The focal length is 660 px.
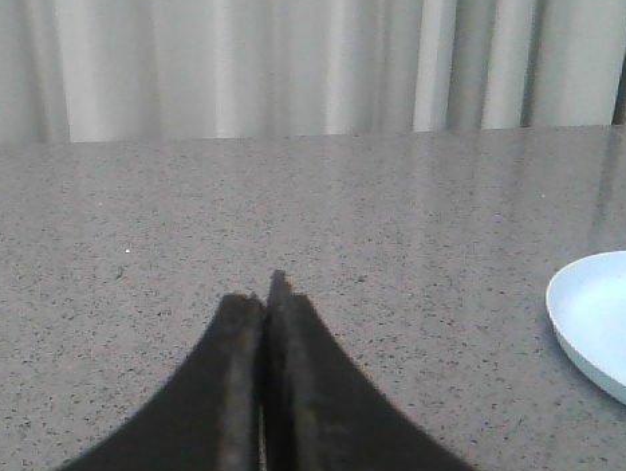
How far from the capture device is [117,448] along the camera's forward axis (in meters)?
0.07

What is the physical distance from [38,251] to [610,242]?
460mm

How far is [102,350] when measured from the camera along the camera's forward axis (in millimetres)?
410

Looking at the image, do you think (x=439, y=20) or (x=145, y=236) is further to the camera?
(x=439, y=20)

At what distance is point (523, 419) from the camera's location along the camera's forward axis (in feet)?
1.21

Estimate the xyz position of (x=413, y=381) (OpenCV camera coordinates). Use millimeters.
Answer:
(57, 84, 391)

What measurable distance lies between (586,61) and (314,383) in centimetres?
80.9

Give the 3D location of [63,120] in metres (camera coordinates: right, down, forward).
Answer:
(-0.298, -0.137, 0.763)

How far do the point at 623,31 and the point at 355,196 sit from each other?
0.40m

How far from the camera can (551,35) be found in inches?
31.17

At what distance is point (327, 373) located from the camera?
0.09 m

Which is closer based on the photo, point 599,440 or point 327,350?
point 327,350

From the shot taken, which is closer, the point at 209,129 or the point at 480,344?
the point at 480,344

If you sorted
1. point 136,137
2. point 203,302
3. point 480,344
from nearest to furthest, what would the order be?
point 480,344, point 203,302, point 136,137

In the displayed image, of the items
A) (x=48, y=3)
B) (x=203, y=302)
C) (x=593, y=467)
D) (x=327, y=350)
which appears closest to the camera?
(x=327, y=350)

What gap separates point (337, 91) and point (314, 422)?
0.72 metres

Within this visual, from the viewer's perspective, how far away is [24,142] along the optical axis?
0.76 meters

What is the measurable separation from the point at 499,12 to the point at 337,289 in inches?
17.73

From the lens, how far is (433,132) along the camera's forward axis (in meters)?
0.80

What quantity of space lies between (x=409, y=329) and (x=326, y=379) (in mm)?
354

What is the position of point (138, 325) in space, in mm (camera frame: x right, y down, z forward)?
(-116, 60, 435)

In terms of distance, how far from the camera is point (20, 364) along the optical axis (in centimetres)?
39.8

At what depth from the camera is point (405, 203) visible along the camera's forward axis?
0.61 meters
